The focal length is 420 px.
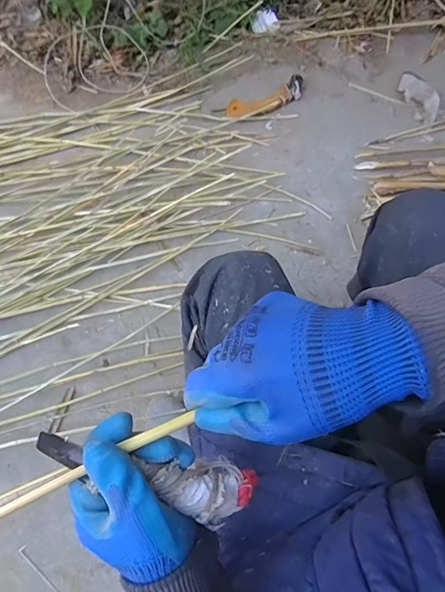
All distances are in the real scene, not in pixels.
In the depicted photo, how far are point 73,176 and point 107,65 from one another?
35.6 centimetres

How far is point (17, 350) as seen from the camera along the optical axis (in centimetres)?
83.9

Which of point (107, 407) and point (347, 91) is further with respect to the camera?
point (347, 91)

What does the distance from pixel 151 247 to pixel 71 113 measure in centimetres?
42.7

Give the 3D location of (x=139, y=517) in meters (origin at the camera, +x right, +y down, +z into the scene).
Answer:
(-0.055, 0.146, 0.277)

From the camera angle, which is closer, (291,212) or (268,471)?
(268,471)

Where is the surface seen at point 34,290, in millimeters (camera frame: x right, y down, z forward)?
(-391, -11, 845)

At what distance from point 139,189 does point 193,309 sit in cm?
54.9

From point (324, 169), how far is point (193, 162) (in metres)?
0.320

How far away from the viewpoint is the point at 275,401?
0.790ft

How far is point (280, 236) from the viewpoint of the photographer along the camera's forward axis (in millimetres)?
974

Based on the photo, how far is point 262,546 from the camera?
39.7 centimetres

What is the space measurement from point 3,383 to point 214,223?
0.557 meters

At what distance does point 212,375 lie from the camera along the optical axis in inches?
10.00

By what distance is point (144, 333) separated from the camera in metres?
0.882

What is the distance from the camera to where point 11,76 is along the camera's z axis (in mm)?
1063

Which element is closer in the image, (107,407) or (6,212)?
(107,407)

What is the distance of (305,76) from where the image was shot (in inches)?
44.18

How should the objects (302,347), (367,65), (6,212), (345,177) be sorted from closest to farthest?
1. (302,347)
2. (6,212)
3. (345,177)
4. (367,65)

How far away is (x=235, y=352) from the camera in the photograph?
24.6 centimetres

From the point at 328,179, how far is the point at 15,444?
2.938 ft

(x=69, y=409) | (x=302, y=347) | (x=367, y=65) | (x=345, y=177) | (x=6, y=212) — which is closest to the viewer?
(x=302, y=347)

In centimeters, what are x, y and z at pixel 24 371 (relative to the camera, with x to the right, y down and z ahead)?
(-40.2, 15.2, 82.9)
